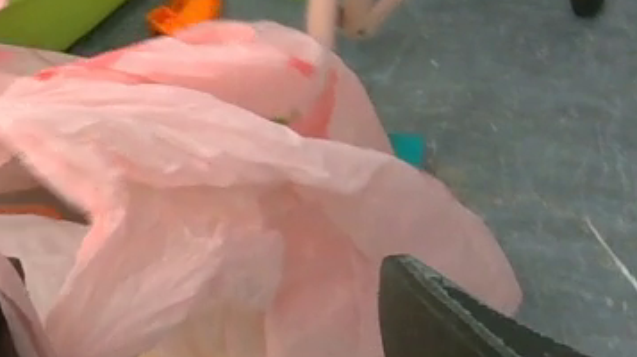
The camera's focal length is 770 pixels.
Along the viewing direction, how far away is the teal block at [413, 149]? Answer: Around 16.3 in.
